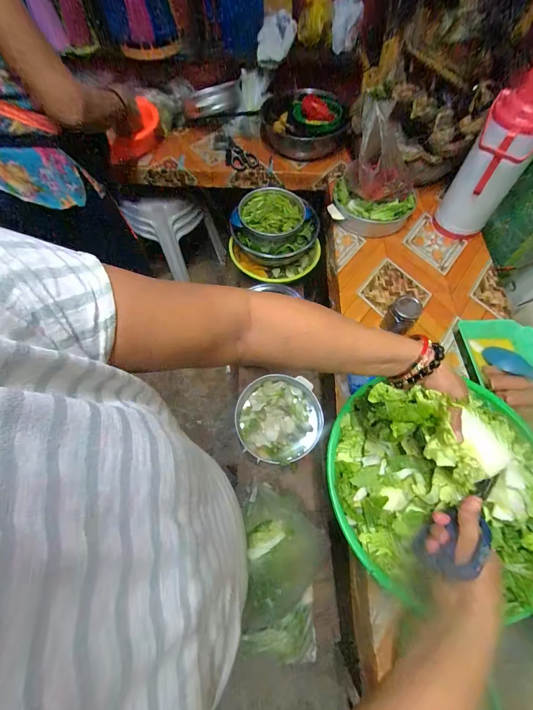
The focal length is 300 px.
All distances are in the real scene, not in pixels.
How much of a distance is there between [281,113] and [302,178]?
279mm

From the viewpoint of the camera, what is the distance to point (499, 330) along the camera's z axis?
2.180ft

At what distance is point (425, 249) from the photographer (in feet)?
2.711

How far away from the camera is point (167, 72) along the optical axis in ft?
3.417

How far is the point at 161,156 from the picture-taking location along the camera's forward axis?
979 millimetres

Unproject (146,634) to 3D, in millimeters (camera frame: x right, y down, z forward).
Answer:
(-60, 140, 162)

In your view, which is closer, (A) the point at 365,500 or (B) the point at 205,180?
(A) the point at 365,500

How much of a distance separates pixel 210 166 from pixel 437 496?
1118mm

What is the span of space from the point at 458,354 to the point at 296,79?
109.5 centimetres

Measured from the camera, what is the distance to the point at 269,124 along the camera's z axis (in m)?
1.055

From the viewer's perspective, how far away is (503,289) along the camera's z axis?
0.764 metres

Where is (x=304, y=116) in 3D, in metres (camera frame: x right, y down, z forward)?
(0.126, -0.784, 0.947)

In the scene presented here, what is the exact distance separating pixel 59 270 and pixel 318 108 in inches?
43.69

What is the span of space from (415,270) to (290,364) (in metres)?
0.632

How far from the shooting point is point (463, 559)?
0.322 m

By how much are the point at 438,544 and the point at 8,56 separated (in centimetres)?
110.0

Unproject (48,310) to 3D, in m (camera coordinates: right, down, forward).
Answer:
(-0.114, -0.024, 0.160)

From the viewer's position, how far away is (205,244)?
55.48 inches

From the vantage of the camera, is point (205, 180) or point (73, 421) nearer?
point (73, 421)

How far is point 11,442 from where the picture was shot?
14.2cm

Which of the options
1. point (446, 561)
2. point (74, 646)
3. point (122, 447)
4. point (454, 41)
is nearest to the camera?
point (74, 646)

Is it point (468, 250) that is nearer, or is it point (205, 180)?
point (468, 250)

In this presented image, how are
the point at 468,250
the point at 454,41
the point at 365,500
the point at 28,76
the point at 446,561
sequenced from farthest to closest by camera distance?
the point at 454,41 → the point at 468,250 → the point at 28,76 → the point at 365,500 → the point at 446,561
